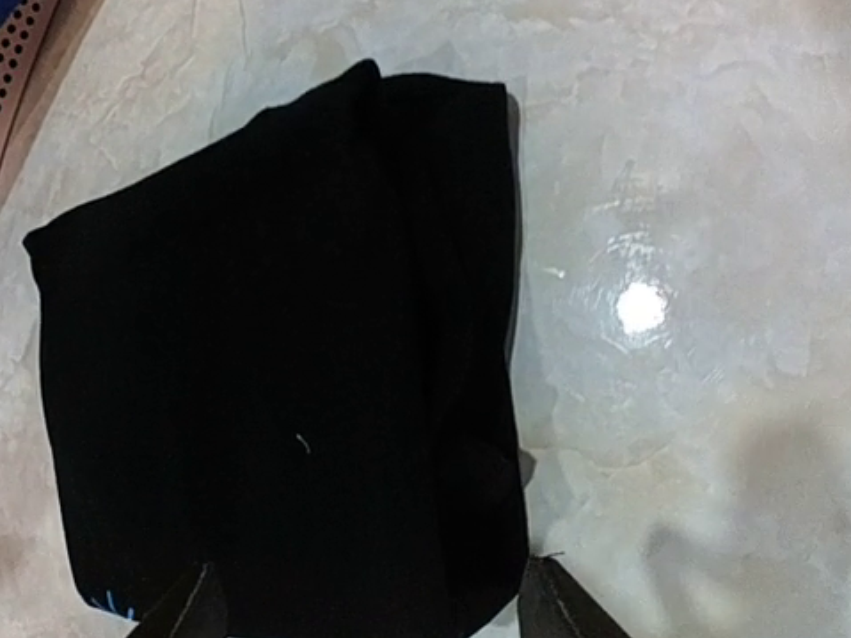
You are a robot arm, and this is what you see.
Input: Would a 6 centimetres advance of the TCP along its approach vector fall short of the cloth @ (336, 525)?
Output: Yes
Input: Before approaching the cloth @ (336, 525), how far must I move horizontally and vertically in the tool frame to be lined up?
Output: 1.1 centimetres left; 7.2 centimetres down
